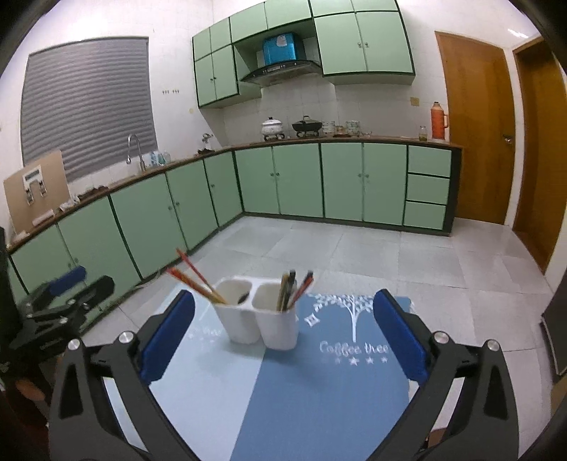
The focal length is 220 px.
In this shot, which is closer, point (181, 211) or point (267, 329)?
point (267, 329)

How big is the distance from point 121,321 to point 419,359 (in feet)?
5.38

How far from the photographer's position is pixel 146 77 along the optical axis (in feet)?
4.88

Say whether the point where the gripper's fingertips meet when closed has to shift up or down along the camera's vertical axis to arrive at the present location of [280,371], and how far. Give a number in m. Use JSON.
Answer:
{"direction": "down", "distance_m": 0.215}

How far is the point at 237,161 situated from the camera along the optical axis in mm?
2208

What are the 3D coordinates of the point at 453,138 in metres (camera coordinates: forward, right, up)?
(1.546, 1.700, 0.939)

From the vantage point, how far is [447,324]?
2.707 ft

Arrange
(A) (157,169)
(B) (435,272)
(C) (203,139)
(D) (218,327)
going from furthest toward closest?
(C) (203,139), (A) (157,169), (B) (435,272), (D) (218,327)

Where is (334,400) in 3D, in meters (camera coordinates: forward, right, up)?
(0.269, 0.081, -0.274)

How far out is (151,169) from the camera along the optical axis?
1.57 metres

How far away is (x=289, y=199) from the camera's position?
213.5cm

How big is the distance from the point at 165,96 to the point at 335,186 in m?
2.07

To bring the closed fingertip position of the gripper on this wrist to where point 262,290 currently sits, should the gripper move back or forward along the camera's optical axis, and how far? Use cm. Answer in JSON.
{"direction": "forward", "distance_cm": 24.7}

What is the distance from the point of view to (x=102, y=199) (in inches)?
41.58

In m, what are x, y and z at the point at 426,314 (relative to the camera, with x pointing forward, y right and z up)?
(0.924, 0.766, -0.445)

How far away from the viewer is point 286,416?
253 mm

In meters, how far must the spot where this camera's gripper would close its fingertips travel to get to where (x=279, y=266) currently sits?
1.41

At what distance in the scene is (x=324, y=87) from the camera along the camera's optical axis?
75.78 inches

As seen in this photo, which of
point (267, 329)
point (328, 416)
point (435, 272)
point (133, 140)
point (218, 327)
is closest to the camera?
point (328, 416)

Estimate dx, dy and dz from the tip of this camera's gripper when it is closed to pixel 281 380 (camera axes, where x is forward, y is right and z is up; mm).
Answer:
(188, -6, -224)

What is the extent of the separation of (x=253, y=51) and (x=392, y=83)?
1649 millimetres

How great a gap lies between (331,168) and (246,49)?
1782 millimetres

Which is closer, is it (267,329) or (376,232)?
(267,329)

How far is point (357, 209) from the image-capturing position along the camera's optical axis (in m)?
1.86

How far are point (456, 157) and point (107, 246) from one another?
8.678 ft

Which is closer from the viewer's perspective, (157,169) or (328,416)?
(328,416)

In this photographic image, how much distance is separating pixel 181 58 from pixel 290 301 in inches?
114.80
